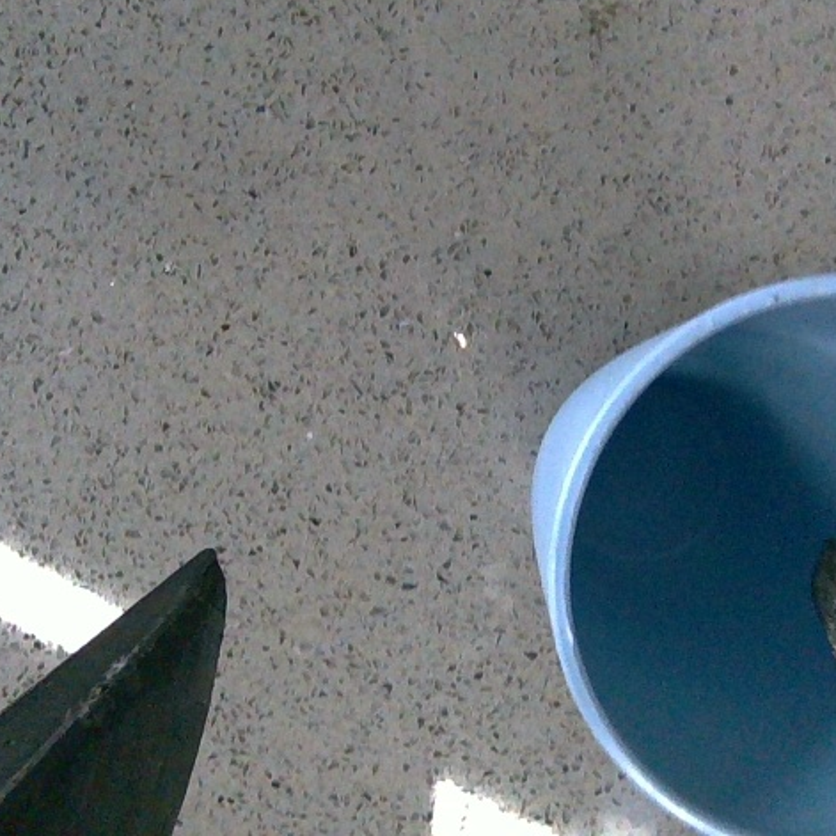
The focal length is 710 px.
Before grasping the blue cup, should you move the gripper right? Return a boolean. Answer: true
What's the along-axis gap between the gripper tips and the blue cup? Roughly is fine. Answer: That'd be 3 in.
